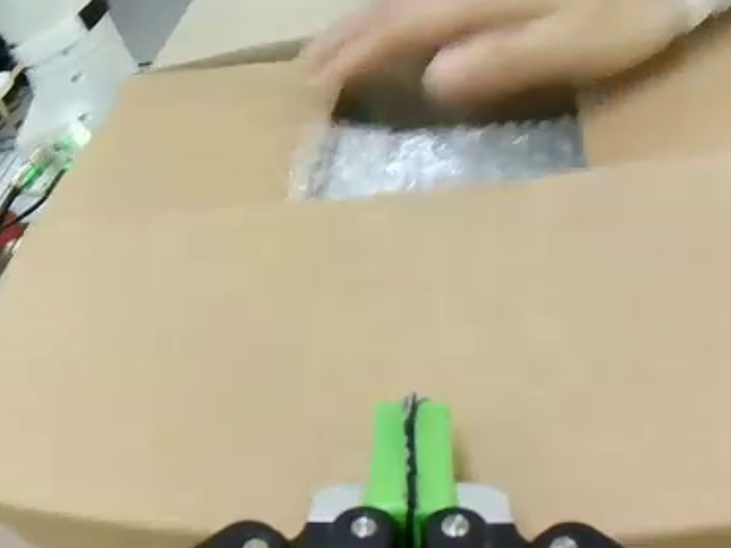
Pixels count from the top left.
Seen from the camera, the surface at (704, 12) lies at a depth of 9.8 in.
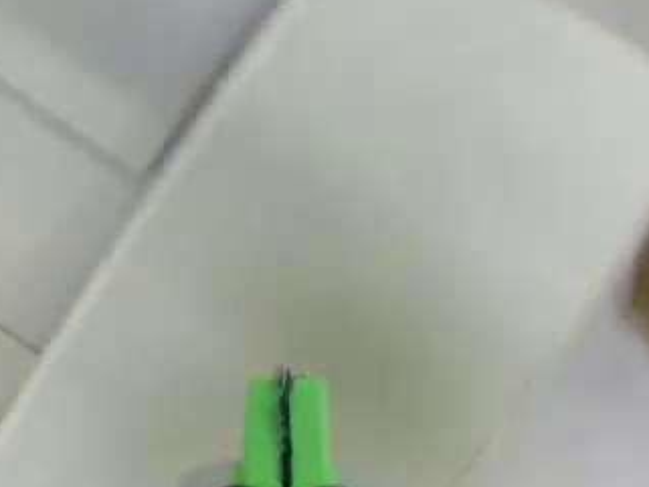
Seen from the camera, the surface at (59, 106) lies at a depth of 12.1 in.
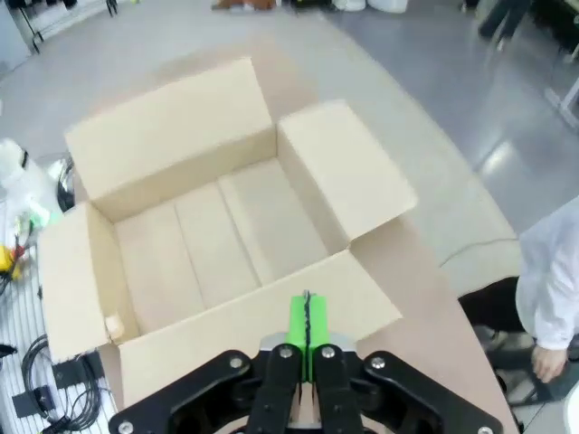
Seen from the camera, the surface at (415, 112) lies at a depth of 68.0 in.
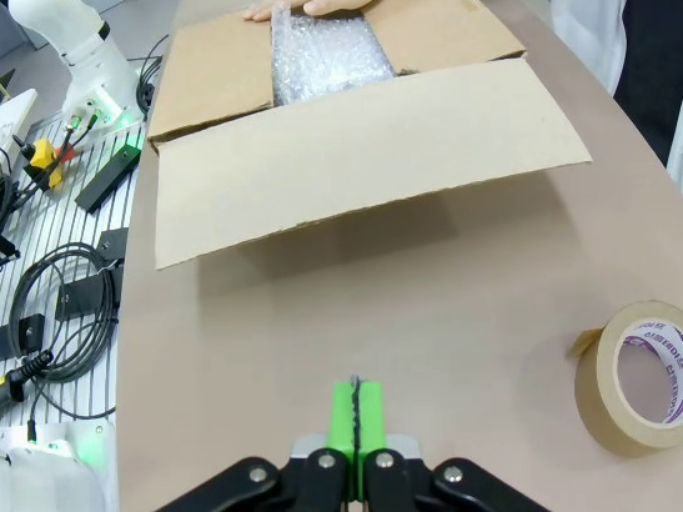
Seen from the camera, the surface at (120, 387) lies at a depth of 15.6 in.
